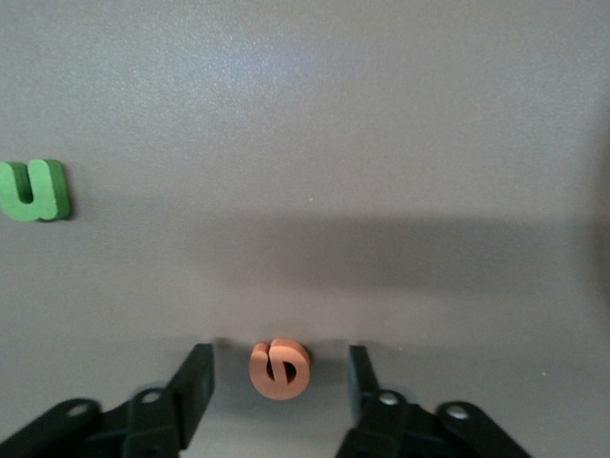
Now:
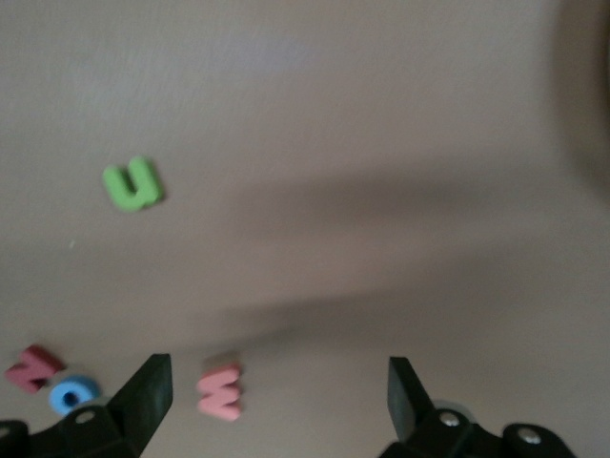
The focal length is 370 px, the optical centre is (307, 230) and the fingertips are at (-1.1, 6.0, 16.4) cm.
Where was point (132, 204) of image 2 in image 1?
[20, 214]
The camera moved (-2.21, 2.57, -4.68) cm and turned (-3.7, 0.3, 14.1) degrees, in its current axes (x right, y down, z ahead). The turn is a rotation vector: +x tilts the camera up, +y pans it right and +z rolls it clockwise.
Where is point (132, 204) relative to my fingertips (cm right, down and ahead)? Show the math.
Match in image 1: (20, 214)
Lens distortion: small
With the camera's turn undone = (20, 214) rotated by (3.7, -0.3, -14.1) degrees = (19, 261)
Parallax in x = 19 - 132 = -113 px
Pixels from centre = 19 - 307 = -288 px
Depth = (focal length × move right - pixels from centre × move ahead) / parallax = (370 × (-2.21) - (-288) × (-4.68)) / (-113) = (-817.7 - 1347.84) / (-113) = -2165.54 / (-113) = 19.2 cm
Right of the camera = (x - centre x) × depth / focal length = (132 - 307) × 19.2 / 370 = -9.1 cm
Down from the camera = (y - centre y) × depth / focal length = (204 - 230) × 19.2 / 370 = -1.3 cm
From the fingertips = (right, down, depth) - fingertips = (-9.1, -1.3, 19.2) - (-1.1, 6.0, 16.4) = (-8.0, -7.3, 2.8) cm
Between the fingers? no
